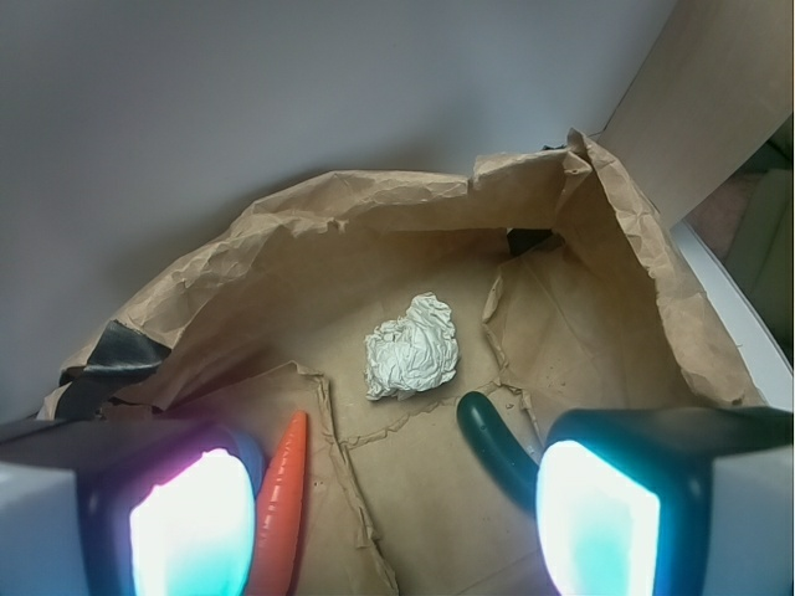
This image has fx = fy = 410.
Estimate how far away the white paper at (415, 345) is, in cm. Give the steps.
Actual size: about 4.8 cm
Edge pixels: (367, 353), (456, 339)
Size in pixels = sqrt((456 - 367)^2 + (353 - 339)^2) = 90 px
Distance from the camera = focal length * actual size / size in pixels = 410 * 4.8 / 90 = 21.9 cm
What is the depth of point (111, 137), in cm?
13.4
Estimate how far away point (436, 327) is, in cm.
21.7
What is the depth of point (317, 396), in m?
0.233
